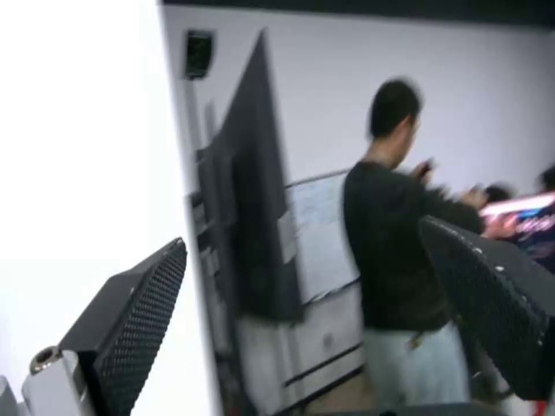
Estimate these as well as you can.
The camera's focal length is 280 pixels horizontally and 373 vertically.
* **nearer the camera, the spot at pixel (47, 18) or the spot at pixel (358, 54):** spot at pixel (47, 18)
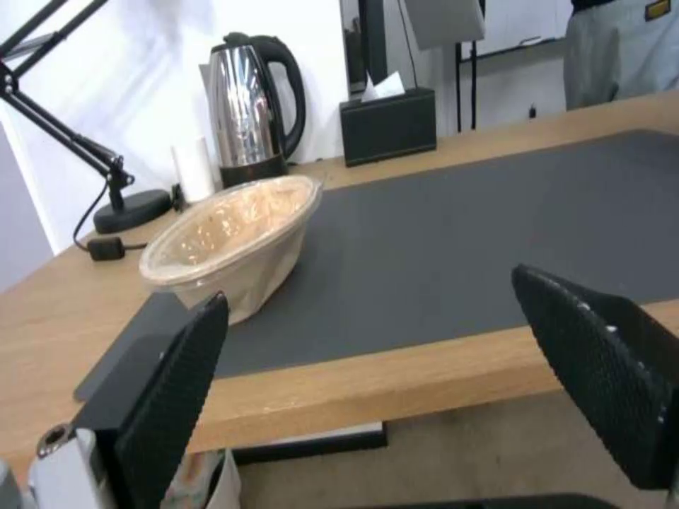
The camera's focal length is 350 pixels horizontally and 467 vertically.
* **nearer the camera, the spot at pixel (206, 337) or the spot at pixel (383, 213):** spot at pixel (206, 337)
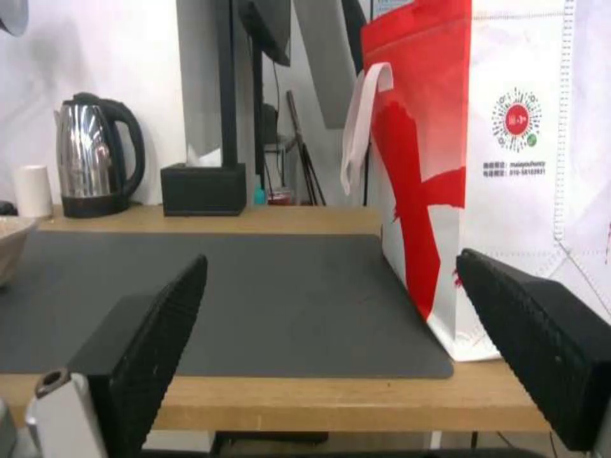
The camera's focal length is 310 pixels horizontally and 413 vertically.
* **nearer the camera, the spot at pixel (146, 34) or the spot at pixel (310, 156):** spot at pixel (146, 34)
